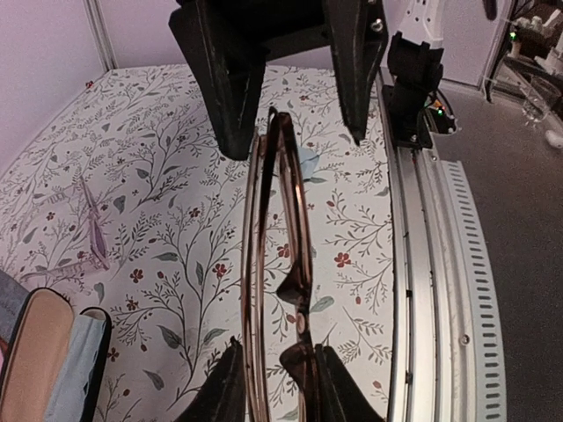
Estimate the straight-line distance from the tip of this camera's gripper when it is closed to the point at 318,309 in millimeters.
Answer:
197

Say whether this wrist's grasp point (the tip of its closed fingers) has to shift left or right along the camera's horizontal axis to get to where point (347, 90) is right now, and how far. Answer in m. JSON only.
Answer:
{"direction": "right", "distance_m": 0.025}

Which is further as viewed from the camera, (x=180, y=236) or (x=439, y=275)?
(x=180, y=236)

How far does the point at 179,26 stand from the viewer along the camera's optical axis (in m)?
0.121

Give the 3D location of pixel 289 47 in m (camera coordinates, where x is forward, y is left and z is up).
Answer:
(0.158, -0.006, 0.093)

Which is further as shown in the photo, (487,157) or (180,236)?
(487,157)

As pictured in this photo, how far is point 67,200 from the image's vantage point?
0.379 m

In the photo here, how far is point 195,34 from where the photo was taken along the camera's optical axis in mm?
118

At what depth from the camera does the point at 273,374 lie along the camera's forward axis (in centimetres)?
23.9

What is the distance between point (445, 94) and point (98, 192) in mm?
696

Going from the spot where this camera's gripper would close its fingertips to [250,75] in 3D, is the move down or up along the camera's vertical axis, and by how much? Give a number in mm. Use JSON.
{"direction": "up", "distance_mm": 124}

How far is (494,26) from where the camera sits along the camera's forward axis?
473 mm

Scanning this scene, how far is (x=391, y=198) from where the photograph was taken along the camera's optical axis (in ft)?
1.221

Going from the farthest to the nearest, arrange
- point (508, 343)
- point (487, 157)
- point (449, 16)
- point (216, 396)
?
point (449, 16)
point (487, 157)
point (508, 343)
point (216, 396)

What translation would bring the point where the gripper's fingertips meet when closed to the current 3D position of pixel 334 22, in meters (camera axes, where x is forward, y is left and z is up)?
(0.005, -0.021, 0.122)

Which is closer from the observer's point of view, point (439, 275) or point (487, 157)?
point (439, 275)

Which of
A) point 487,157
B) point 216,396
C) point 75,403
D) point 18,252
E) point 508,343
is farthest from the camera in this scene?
point 487,157

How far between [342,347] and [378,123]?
37.3 cm

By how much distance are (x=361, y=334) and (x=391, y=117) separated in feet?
1.210

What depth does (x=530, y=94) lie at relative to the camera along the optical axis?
528mm

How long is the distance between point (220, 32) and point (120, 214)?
1.012ft

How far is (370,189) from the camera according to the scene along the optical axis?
381 millimetres

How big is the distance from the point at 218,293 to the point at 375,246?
0.584 ft

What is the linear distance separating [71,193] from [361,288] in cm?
42.6

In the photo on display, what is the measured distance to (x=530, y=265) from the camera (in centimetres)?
29.2

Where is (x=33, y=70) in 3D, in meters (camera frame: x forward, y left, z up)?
(0.477, 0.559, 0.310)

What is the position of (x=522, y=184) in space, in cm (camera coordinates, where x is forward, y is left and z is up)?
(38.7, -40.6, 3.8)
